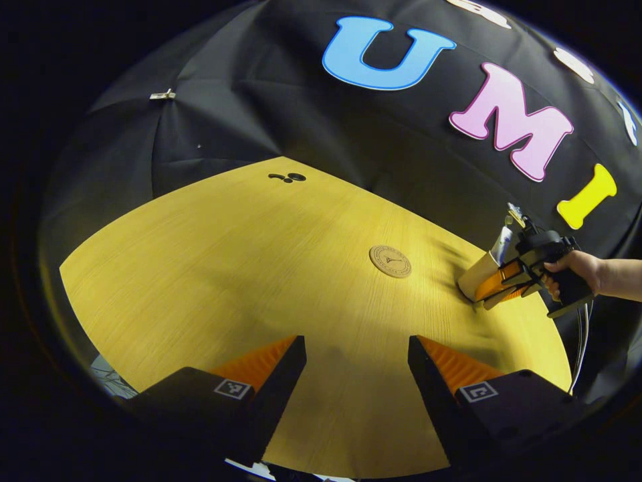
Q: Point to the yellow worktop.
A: column 234, row 268
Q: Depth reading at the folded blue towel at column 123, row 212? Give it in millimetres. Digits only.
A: Folded blue towel not found
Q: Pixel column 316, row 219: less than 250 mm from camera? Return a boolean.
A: False
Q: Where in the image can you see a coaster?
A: column 390, row 261
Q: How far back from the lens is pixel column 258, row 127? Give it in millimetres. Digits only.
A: 592
